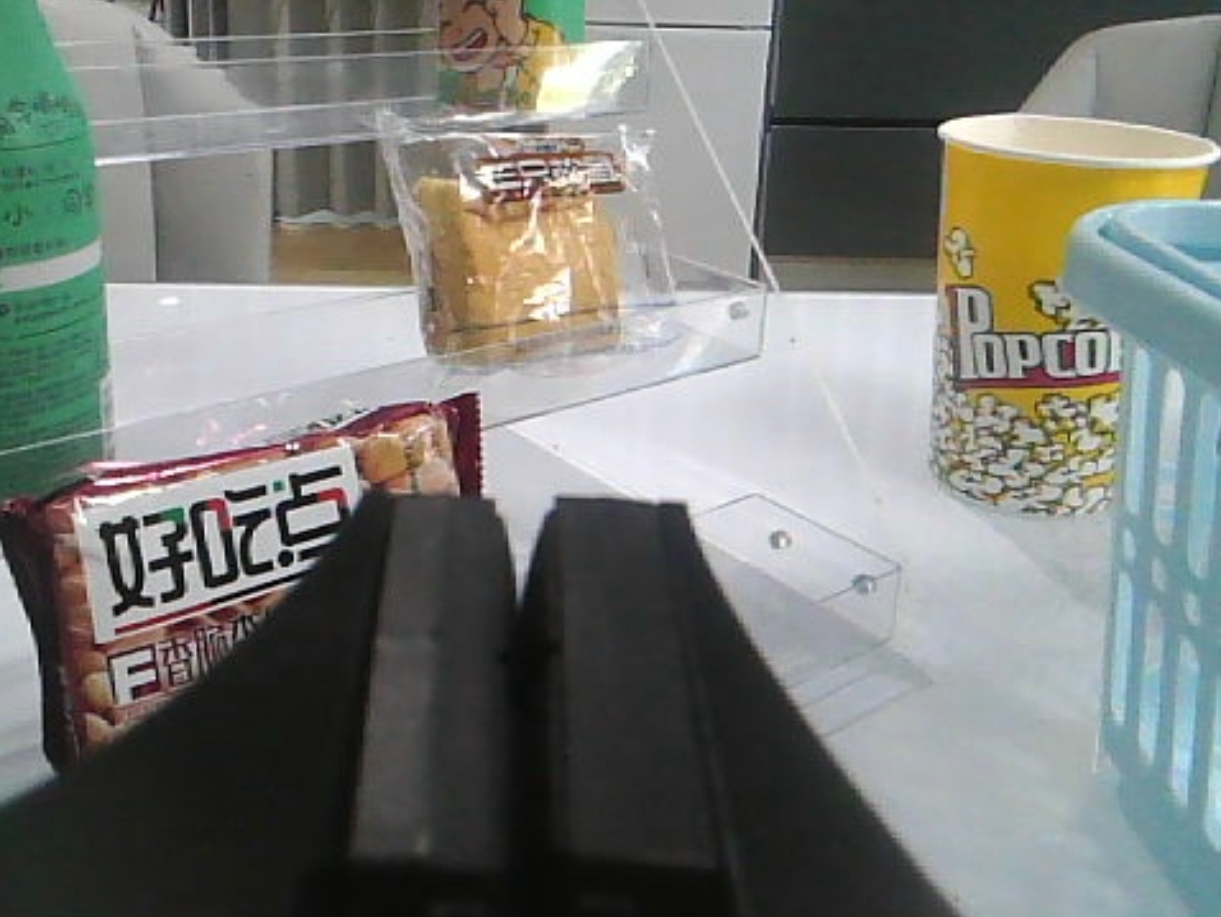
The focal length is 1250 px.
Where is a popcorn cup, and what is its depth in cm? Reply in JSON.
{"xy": [1035, 310], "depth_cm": 57.1}
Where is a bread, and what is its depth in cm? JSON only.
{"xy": [519, 243], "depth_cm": 46.5}
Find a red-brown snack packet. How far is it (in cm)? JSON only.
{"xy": [220, 563], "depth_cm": 34.1}
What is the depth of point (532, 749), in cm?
7.9
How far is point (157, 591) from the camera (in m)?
0.331
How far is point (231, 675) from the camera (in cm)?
8.2
